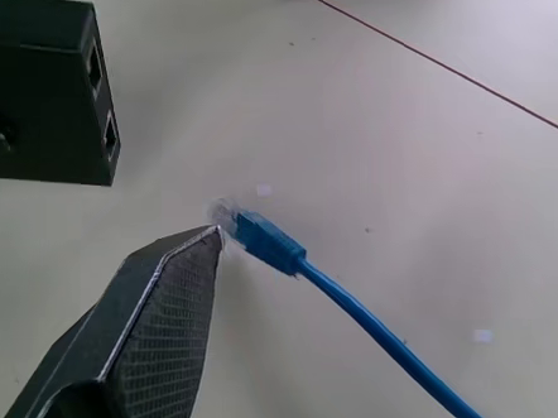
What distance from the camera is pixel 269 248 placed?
0.482 ft

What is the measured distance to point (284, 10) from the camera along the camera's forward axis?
246mm

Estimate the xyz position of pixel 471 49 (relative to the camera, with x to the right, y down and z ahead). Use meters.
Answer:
(0.093, -0.077, 0.234)

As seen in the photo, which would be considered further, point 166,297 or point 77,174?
point 77,174

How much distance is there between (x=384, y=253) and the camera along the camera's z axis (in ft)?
0.537

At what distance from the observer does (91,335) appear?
0.213ft

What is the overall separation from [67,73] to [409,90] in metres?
0.142

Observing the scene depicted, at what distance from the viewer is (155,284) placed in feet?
0.238

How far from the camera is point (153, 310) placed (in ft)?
0.229

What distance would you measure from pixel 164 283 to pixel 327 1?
0.704ft

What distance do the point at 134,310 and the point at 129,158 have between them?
0.126 m

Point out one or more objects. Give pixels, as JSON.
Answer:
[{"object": "blue Ethernet cable", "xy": [424, 376]}]

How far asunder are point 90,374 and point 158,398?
0.013 m

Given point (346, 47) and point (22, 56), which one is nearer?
point (22, 56)

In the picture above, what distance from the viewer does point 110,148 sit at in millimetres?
168

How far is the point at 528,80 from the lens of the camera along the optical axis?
223 millimetres

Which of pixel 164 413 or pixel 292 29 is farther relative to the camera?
pixel 292 29

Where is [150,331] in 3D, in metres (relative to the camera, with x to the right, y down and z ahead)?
(-0.017, 0.017, 0.069)
